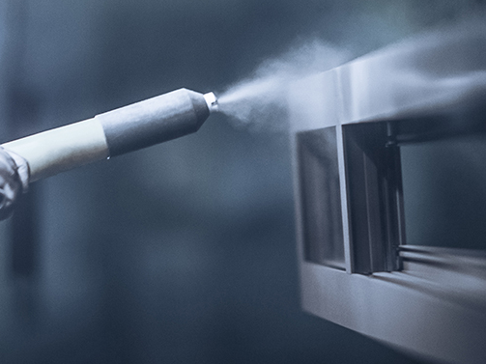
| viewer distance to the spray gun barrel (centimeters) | 68.0 |
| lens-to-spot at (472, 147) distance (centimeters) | 73.6 |
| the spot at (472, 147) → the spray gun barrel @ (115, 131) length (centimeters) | 38.5 |
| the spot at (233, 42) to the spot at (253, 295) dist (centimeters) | 28.2 |
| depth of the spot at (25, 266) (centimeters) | 73.0 |
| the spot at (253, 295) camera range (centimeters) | 74.3 |
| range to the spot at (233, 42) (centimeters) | 76.7 |
